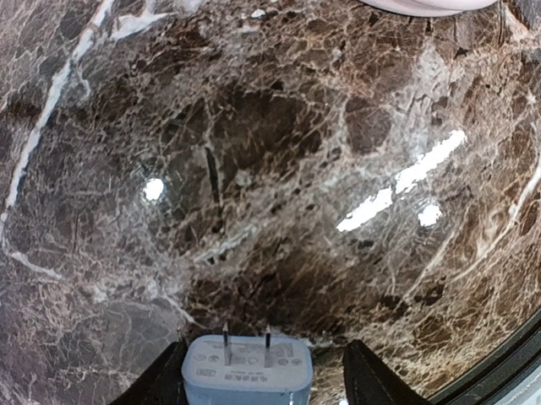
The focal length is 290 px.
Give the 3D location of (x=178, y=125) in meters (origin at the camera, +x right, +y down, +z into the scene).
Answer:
(-0.026, -0.024, 0.084)

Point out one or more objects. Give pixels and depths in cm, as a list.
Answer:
- white two-pronged plug (247, 373): 7.7 cm

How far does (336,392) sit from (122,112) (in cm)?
13.7

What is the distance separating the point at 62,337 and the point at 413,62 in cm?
18.3

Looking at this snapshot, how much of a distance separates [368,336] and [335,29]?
0.107 m

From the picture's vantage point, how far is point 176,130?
0.084 meters

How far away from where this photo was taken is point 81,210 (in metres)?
0.091

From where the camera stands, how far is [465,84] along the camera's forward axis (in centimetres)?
7.7

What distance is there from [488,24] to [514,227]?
8.0 centimetres

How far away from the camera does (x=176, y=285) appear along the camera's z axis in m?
0.095

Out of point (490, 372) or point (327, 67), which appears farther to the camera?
point (490, 372)

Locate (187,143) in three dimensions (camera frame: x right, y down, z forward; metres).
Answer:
(-0.023, -0.018, 0.085)

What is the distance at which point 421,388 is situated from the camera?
0.342 ft

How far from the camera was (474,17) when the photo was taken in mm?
71

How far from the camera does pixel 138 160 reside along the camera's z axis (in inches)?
3.40

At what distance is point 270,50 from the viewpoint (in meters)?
0.078

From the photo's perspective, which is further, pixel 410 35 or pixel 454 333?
pixel 454 333
